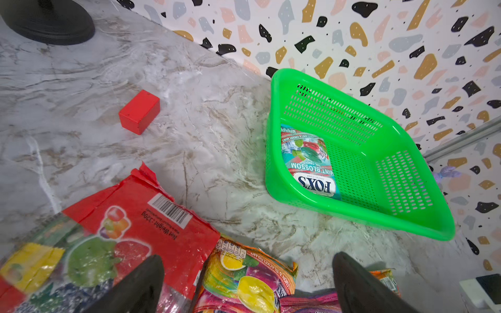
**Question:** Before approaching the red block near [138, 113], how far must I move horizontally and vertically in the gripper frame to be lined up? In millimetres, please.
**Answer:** The gripper should go 154 mm to the left and 34 mm up.

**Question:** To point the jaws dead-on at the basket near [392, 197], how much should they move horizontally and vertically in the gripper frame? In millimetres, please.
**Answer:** To line the gripper up with the basket near [392, 197] in its own frame, it should move 320 mm to the right and 150 mm down.

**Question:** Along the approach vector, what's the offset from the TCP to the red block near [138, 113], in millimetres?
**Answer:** The red block near [138, 113] is 190 mm ahead.

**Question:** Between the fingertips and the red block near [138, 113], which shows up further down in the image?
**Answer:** In the image, the fingertips appear further down.

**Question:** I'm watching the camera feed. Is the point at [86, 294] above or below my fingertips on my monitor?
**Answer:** In the photo, the point at [86, 294] is below the fingertips.

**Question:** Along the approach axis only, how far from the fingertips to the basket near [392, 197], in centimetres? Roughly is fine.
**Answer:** About 25 cm.

